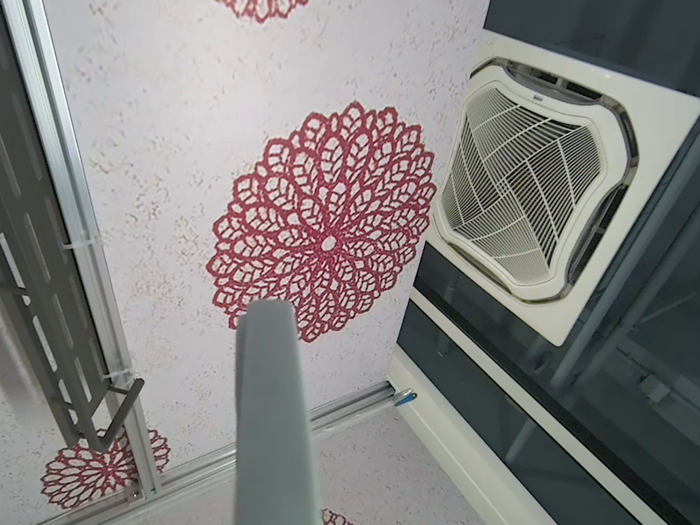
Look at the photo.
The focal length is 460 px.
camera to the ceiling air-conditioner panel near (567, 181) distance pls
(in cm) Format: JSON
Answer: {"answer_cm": 187.7}
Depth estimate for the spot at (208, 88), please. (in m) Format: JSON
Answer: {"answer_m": 0.479}
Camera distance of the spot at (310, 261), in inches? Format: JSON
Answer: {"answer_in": 27.5}
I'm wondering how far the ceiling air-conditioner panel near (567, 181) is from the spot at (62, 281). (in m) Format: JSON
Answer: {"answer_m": 1.815}
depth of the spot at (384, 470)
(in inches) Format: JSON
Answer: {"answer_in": 35.3}
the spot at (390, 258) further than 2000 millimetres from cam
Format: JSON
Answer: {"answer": false}
